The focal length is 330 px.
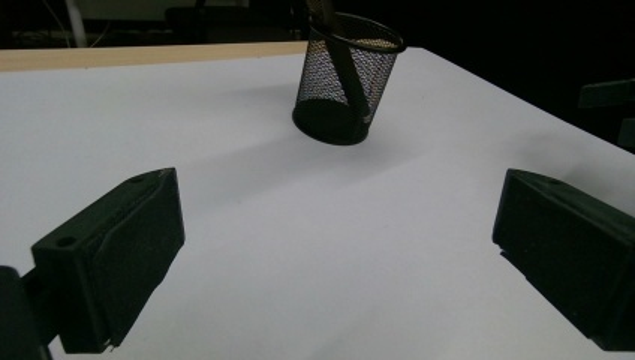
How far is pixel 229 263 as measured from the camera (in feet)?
0.642

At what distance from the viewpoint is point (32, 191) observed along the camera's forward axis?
0.201 m

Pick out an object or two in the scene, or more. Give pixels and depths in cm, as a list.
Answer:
- cup (345, 77): 27.6 cm

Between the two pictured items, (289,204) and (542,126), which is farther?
(542,126)

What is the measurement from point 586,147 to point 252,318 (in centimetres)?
52.5

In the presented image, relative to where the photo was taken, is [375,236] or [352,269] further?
[375,236]

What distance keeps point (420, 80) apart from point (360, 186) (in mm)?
315

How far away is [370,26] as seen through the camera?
31.8cm

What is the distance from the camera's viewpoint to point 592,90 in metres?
0.341

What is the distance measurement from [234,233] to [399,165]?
6.97 inches

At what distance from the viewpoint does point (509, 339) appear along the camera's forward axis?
7.82 inches

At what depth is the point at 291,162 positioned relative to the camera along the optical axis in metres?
0.283

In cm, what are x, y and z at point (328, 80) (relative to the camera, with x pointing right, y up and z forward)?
(1.0, 8.7, 28.3)

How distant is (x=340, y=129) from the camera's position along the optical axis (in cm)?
31.0

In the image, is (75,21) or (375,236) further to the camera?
(75,21)

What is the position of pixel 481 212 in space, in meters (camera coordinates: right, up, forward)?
(0.147, -0.029, 0.291)

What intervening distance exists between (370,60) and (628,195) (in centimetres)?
35.9

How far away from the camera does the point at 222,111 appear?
1.045 ft
